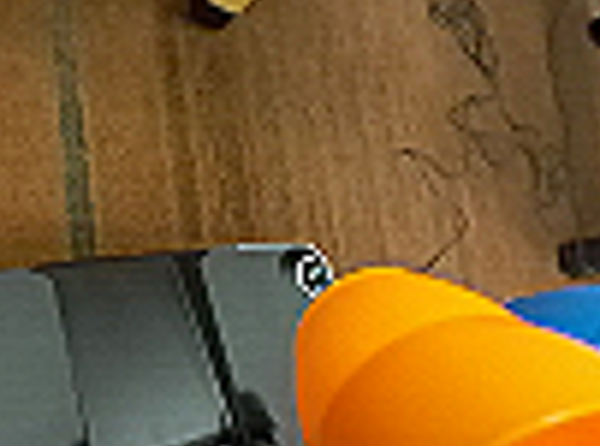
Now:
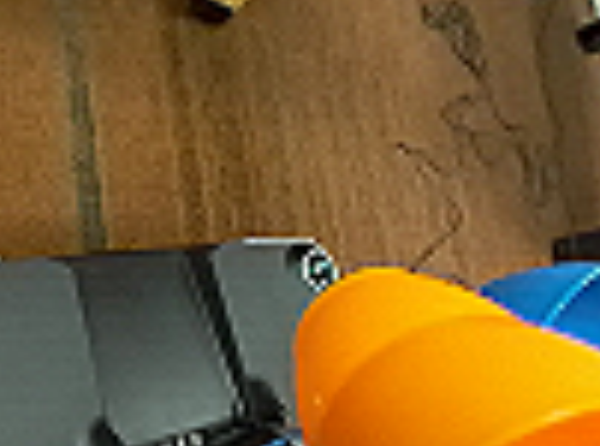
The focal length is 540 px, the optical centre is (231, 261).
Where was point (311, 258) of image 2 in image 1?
[306, 264]
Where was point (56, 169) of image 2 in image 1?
[45, 186]
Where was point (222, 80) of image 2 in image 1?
[221, 87]
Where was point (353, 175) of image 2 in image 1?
[356, 182]
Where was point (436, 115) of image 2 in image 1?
[442, 118]
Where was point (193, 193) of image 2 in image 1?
[188, 206]
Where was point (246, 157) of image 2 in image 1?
[246, 168]
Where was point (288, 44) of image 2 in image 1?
[285, 49]
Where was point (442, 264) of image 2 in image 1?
[447, 269]
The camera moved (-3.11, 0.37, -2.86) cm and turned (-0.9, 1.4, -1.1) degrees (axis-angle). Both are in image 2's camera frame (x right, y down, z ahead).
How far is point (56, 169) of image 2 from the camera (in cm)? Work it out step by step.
In image 1: (45, 186)
Lens distortion: small
Corrected for the turn = (45, 186) rotated by (0.9, -1.4, 1.1) degrees = (31, 173)
Disparity in x = 31 - 56 = -25 px
Pixels from centre = 31 - 231 = -200 px
Depth = (focal length * move right - pixels from centre * move ahead) / disparity = (540 * (-3.11) - (-200) * (-2.86)) / (-25) = (-1679.4 - 572) / (-25) = -2251.4 / (-25) = 90.1 cm
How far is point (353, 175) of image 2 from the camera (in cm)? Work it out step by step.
In image 1: (356, 182)
Lens distortion: small
Corrected for the turn = (356, 182) rotated by (0.9, -1.4, 1.1) degrees = (344, 176)
Disparity in x = 344 - 353 = -9 px, too small to triangulate
Depth: about 138.9 cm
